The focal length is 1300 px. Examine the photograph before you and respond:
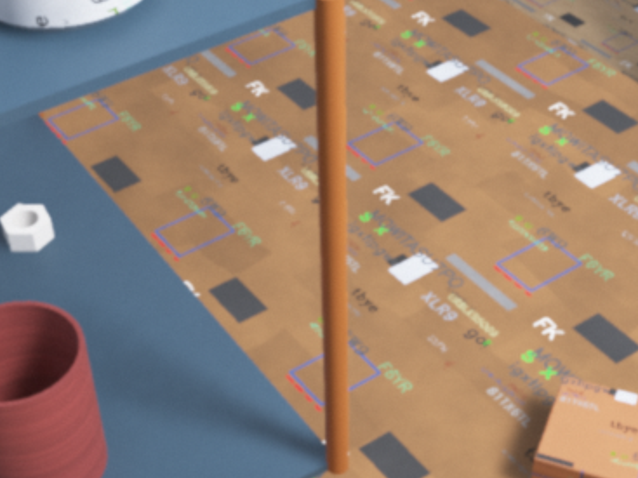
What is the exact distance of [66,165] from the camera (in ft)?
3.292

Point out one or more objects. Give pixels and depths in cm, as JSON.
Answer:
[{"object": "nut", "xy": [26, 228], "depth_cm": 92.2}, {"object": "box", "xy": [618, 452], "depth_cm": 74.9}, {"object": "mug", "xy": [28, 435], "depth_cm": 70.6}]

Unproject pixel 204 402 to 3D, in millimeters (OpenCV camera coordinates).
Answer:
(-72, 103, 816)

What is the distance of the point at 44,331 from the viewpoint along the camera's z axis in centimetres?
76.0

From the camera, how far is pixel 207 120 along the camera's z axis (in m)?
1.054

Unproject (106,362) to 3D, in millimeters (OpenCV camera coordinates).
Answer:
(-139, 81, 844)

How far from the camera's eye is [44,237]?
3.051 ft

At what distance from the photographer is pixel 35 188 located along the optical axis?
3.226 feet

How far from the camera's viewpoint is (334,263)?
26.23 inches

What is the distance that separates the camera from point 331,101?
0.601 m

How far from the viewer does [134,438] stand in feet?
2.606
